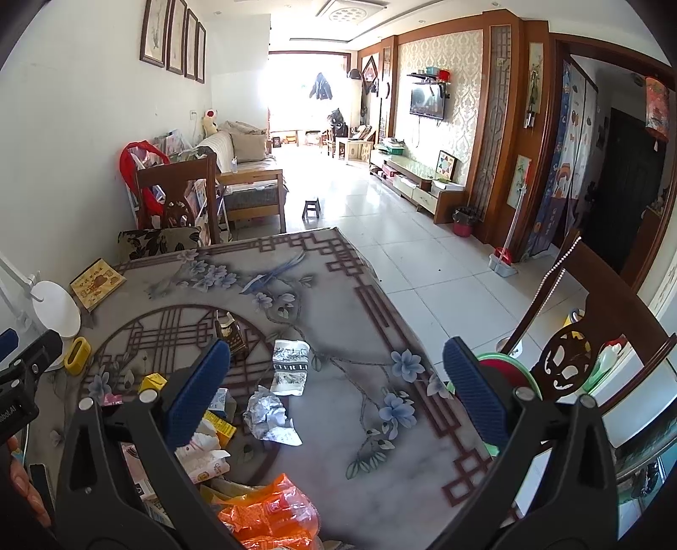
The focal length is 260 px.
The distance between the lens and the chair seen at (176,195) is 91 centimetres.
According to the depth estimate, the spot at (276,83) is 398 centimetres from the camera.
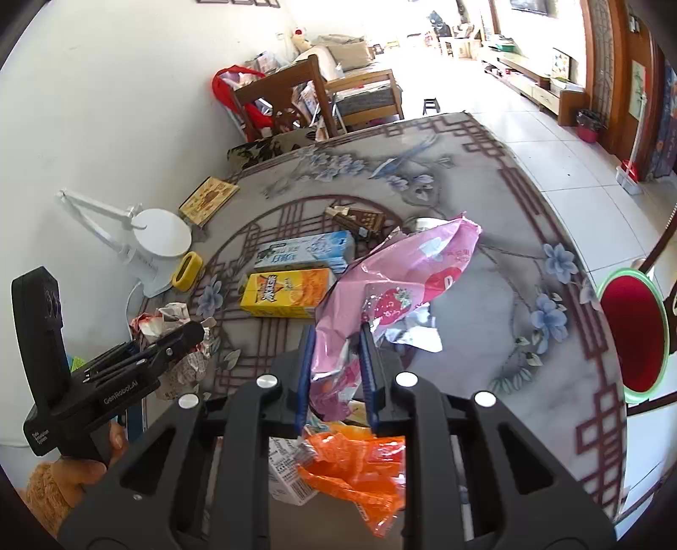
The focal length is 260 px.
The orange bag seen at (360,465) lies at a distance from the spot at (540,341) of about 23 centimetres.
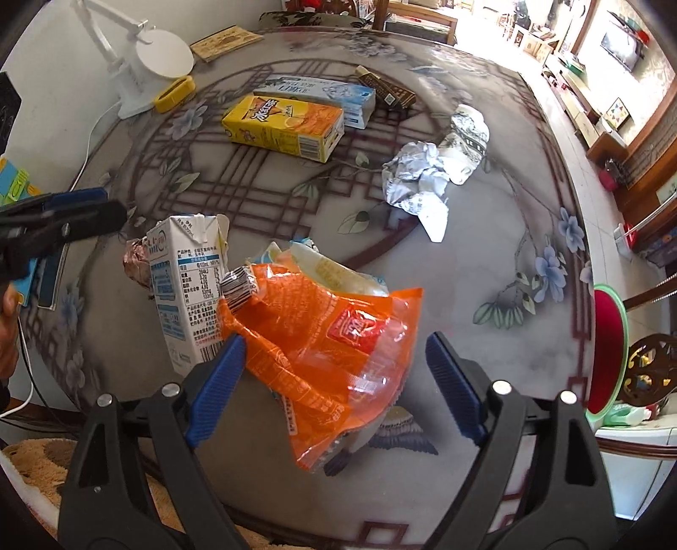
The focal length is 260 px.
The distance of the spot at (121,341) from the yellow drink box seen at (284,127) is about 28 centimetres.
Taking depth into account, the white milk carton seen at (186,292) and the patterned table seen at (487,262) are 25 centimetres apart.
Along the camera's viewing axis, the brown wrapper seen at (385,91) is 27 centimetres out.
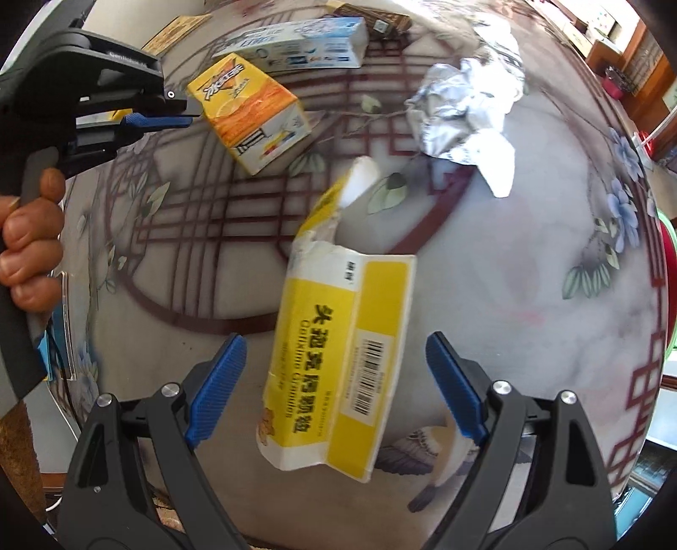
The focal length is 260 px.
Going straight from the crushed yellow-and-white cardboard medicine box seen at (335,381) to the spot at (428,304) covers 7 centimetres.
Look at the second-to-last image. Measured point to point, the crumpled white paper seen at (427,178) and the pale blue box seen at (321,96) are 16 centimetres apart.
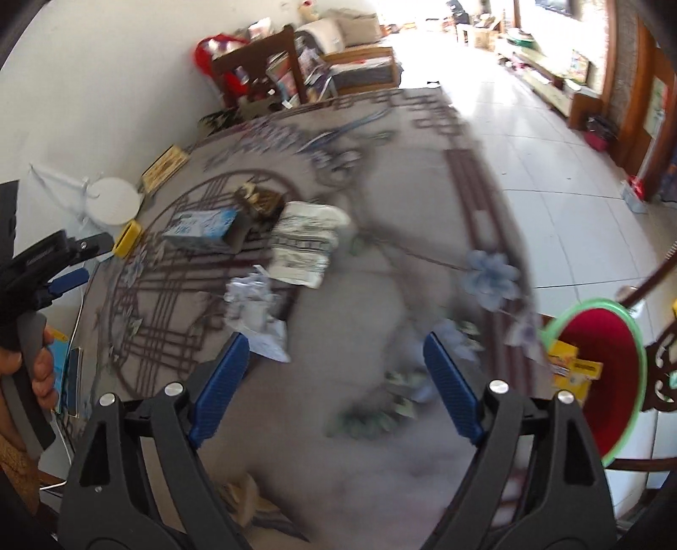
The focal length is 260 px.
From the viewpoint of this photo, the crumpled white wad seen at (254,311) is 22 centimetres away.
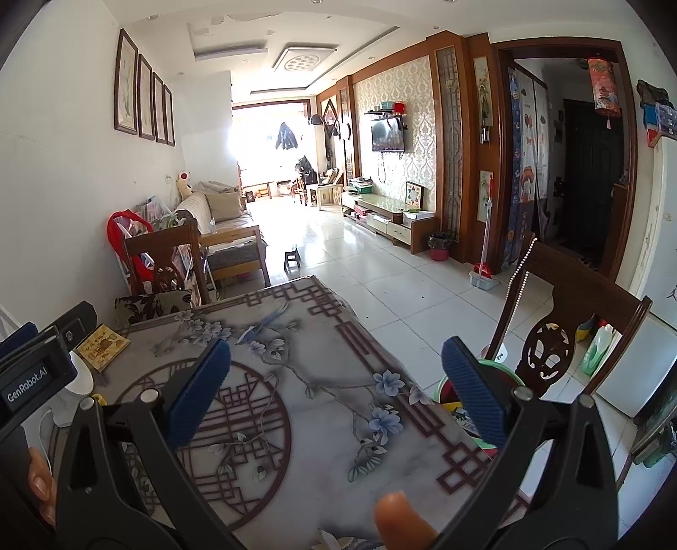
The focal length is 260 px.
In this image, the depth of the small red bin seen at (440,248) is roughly 246 centimetres.
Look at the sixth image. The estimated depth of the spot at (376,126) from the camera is 319 centimetres.
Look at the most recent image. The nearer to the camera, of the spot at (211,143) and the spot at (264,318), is the spot at (264,318).
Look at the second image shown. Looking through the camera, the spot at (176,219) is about 56 centimetres away.
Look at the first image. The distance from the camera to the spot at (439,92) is 235 centimetres.
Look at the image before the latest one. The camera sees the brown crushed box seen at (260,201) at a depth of 35 centimetres.
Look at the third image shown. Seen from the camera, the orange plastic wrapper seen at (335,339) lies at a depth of 13 centimetres.
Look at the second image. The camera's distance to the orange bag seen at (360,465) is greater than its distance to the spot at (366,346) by 6 centimetres.
